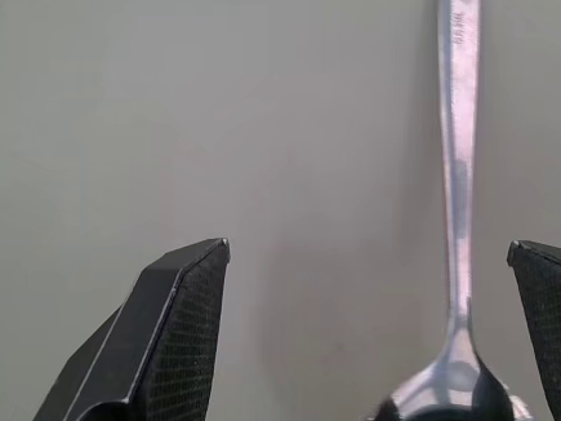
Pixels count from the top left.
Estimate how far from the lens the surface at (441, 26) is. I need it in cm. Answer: Somewhere near 15.8 cm.
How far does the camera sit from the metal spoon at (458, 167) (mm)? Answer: I'd say 136 mm.
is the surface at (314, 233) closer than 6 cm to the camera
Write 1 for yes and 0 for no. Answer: 0
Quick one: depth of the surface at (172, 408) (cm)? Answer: 6.7 cm.
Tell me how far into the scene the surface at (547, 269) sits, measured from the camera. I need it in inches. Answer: Maybe 3.4 in.
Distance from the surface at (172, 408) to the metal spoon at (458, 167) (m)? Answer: My estimate is 0.101 m.
